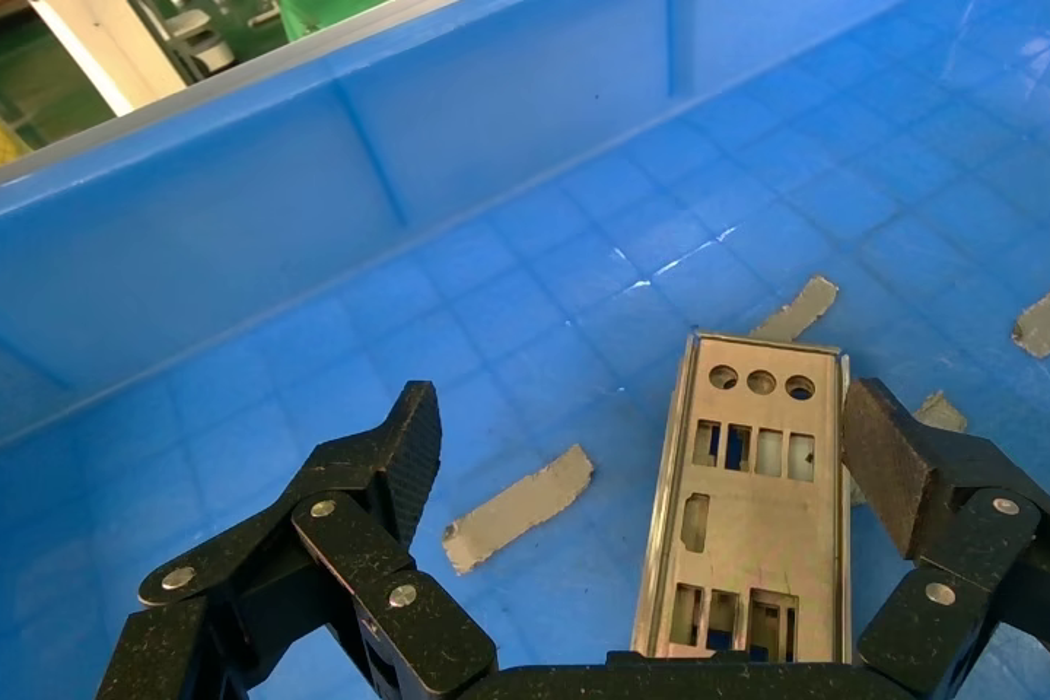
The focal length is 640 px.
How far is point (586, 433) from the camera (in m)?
0.201
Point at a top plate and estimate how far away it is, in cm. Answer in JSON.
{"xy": [756, 496], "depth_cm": 16.8}
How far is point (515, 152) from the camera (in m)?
0.252
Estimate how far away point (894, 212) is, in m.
0.239
